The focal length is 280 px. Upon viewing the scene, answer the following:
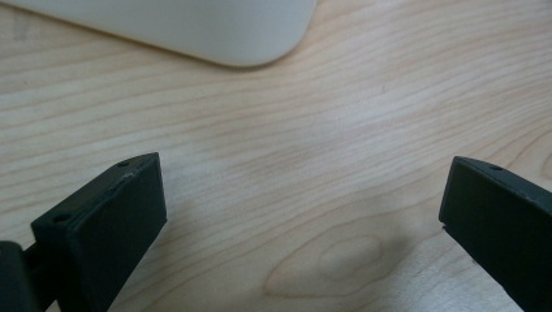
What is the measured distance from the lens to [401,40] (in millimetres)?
150

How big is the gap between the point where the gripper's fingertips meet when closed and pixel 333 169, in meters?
0.014

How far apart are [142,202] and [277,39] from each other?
0.092 metres

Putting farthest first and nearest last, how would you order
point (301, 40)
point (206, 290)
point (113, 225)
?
point (301, 40)
point (206, 290)
point (113, 225)

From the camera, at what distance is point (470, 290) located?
101mm

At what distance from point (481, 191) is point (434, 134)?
61mm

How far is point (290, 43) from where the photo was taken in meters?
0.131

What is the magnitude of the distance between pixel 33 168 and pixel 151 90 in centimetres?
5.4

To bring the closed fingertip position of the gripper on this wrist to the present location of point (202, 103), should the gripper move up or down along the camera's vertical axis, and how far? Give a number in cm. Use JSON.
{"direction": "up", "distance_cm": 3.0}

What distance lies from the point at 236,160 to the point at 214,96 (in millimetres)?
33

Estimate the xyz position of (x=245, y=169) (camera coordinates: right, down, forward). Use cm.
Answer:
(-1.2, 0.6, 11.3)

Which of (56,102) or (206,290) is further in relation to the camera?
(56,102)

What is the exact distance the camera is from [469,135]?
0.425 ft

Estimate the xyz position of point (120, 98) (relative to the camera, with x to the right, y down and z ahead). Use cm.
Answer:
(-6.7, -2.5, 12.2)

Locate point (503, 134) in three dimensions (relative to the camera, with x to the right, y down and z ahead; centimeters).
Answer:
(10.8, -1.0, 13.1)

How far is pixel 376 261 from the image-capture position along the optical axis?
102 millimetres

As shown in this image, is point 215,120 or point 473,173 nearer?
point 473,173

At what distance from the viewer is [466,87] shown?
0.141 metres

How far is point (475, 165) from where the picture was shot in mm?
76

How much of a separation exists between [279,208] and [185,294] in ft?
0.142

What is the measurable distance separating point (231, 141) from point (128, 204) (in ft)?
0.180

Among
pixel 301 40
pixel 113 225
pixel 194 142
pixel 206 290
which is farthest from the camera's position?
pixel 301 40

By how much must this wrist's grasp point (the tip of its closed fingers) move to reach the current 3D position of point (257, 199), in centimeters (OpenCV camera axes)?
(-1.7, 1.0, -0.4)

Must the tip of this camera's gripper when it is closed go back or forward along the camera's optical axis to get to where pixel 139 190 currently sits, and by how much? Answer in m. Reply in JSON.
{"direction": "back", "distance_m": 0.039}

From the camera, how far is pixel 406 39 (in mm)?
151

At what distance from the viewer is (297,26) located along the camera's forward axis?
133 millimetres

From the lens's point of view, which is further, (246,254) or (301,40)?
(301,40)
